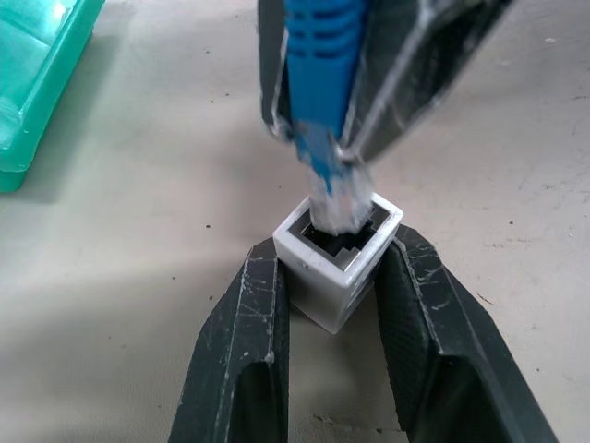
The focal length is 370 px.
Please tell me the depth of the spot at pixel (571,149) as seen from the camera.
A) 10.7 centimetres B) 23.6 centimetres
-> A) 10.7 centimetres
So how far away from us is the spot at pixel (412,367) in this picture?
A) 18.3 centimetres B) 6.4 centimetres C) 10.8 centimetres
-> B) 6.4 centimetres
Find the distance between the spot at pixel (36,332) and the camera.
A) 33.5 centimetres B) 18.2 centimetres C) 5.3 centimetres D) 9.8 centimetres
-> D) 9.8 centimetres
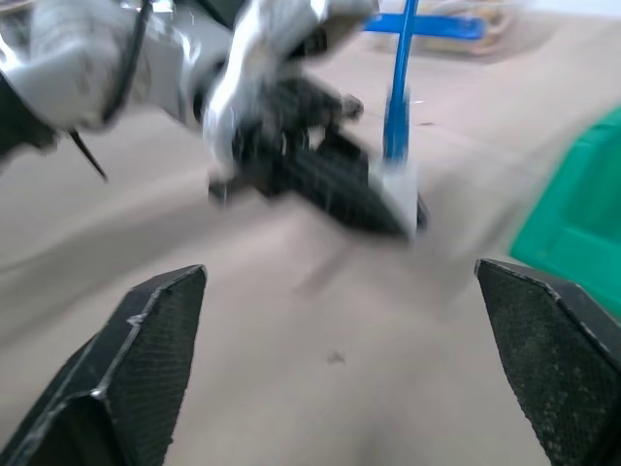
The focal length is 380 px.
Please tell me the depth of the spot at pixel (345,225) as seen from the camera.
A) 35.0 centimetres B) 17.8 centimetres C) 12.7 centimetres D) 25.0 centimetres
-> B) 17.8 centimetres
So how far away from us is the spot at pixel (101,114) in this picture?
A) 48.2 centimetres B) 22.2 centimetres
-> B) 22.2 centimetres
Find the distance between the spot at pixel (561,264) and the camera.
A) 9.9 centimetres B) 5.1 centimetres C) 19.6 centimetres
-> C) 19.6 centimetres
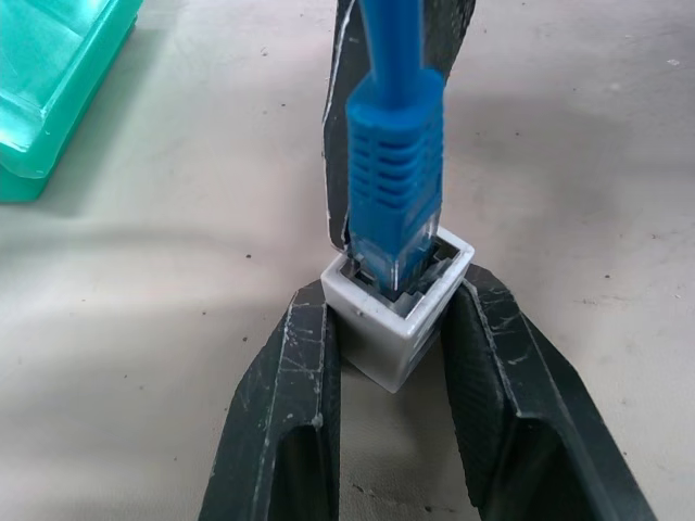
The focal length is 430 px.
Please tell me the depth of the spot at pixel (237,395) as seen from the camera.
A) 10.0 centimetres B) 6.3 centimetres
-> B) 6.3 centimetres
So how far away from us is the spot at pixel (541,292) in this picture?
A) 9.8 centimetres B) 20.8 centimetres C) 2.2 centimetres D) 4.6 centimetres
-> A) 9.8 centimetres
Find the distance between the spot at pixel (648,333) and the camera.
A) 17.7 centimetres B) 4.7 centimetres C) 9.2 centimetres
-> C) 9.2 centimetres
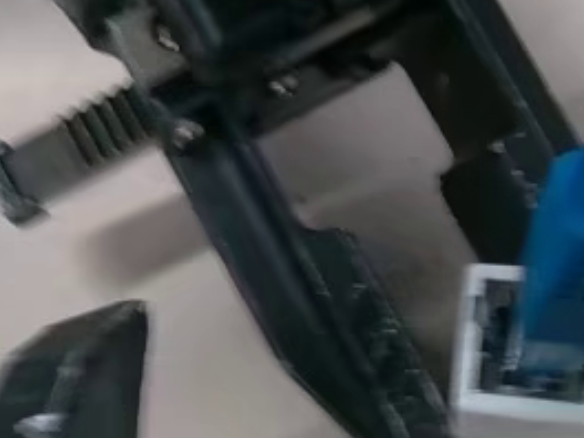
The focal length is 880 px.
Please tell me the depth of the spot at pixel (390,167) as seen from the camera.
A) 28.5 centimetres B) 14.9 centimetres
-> B) 14.9 centimetres
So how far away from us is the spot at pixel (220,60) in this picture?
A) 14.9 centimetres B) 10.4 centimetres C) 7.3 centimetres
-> B) 10.4 centimetres
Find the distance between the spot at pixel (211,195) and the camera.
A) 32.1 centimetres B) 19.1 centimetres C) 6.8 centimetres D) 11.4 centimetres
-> D) 11.4 centimetres
